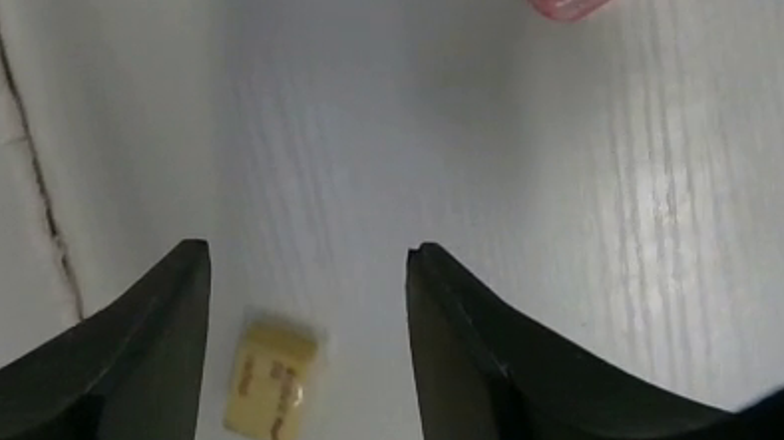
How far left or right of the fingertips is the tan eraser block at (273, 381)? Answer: left by 0.011 m
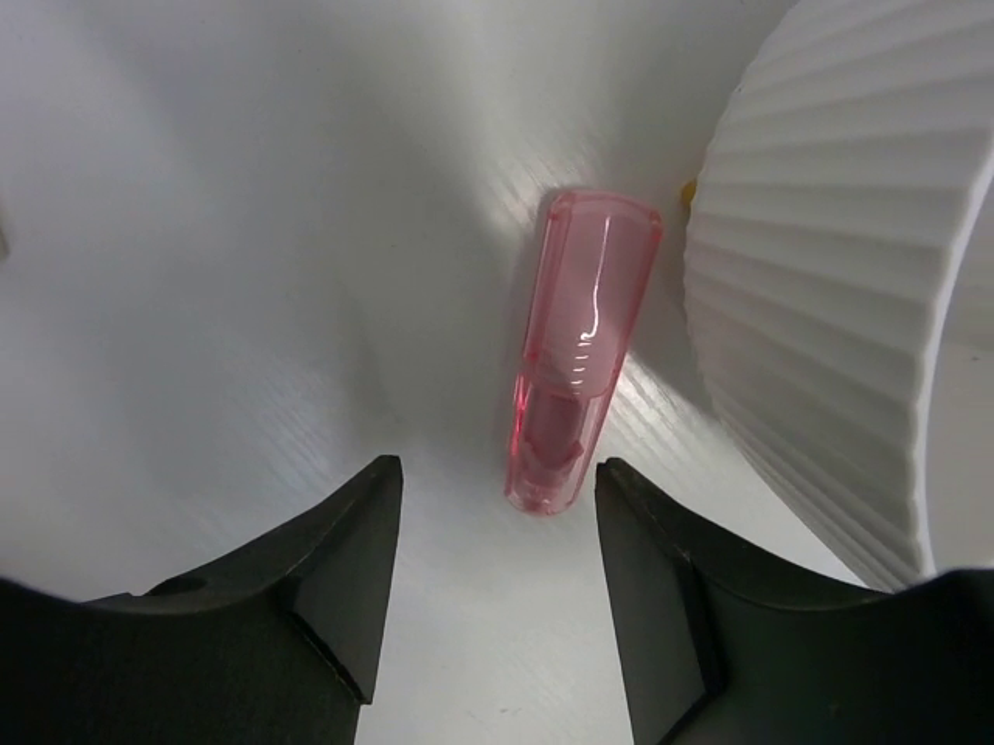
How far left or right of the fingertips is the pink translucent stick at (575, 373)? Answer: right by 0.020 m
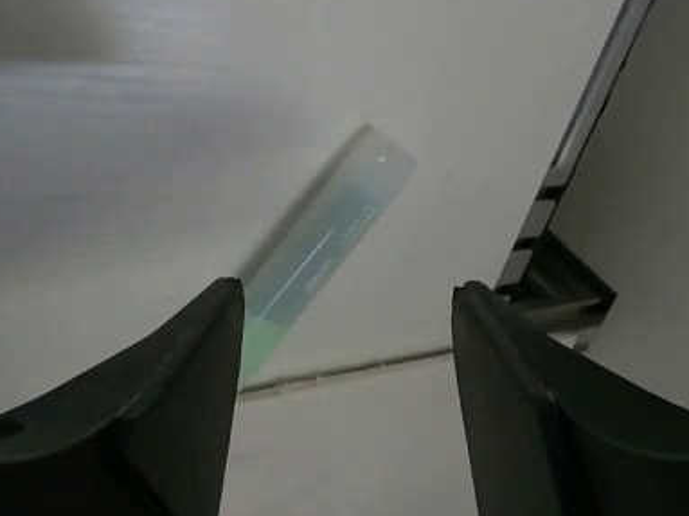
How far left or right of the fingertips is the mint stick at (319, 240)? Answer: left by 0.010 m
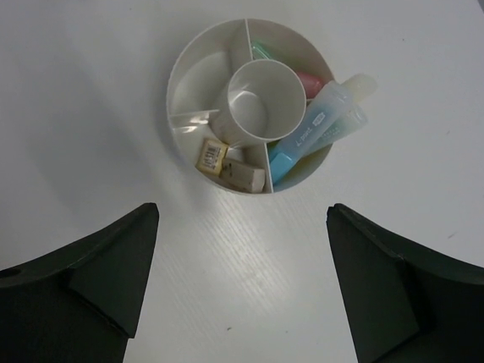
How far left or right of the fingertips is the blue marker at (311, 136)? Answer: right by 0.055 m
